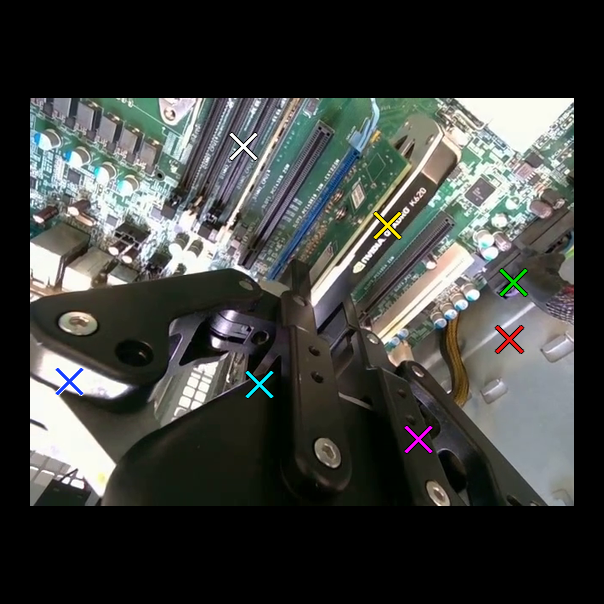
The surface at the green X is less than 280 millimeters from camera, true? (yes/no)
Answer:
yes
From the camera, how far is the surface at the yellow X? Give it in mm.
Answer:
123
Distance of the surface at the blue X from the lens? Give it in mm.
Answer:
59
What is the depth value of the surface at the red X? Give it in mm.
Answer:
187
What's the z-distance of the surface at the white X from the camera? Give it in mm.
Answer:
169
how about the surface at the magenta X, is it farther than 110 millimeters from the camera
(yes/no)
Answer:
no
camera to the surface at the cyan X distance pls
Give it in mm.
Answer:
82
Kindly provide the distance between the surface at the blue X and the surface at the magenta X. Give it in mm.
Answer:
73
